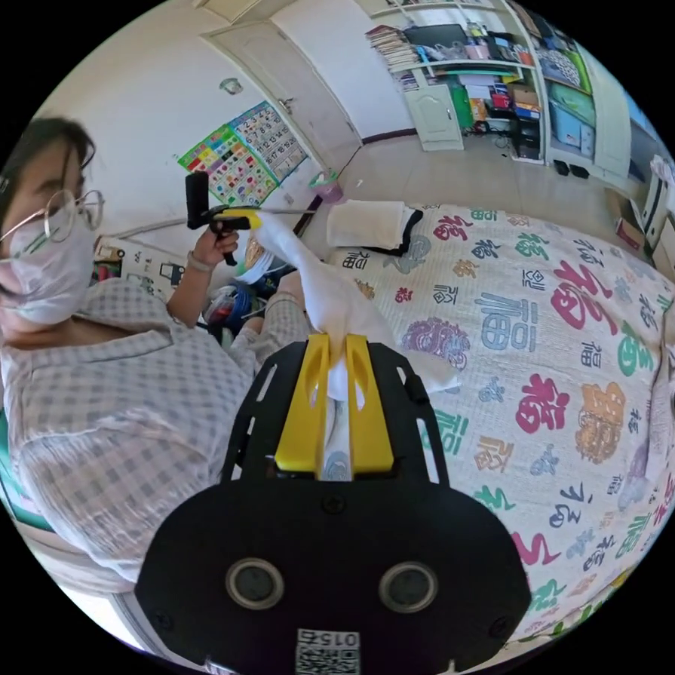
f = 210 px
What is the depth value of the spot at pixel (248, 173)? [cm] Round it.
Around 141 centimeters.
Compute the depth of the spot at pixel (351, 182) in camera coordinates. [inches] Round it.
About 78 inches from the camera.
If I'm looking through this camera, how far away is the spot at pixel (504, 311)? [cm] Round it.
Maybe 49 centimeters.
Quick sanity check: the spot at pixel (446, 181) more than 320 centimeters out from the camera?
Nope
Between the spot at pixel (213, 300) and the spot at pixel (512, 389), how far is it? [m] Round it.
Best guess: 1.62 meters.
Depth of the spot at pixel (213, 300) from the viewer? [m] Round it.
Maybe 1.31 meters.
